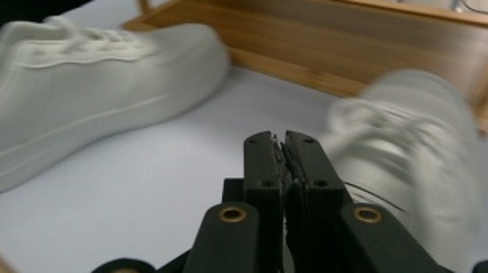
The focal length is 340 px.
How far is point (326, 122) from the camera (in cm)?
31.8
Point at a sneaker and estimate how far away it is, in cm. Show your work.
Position in the image: (74, 85)
Edges: (37, 23), (89, 142)
Size in pixels = sqrt((89 - 37)^2 + (142 - 23)^2) = 130 px
Physical size: about 10.8 cm
Depth = focal length * physical size / size in pixels = 340 * 10.8 / 130 = 28.2 cm
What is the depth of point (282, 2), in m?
0.511
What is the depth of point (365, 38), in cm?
41.4
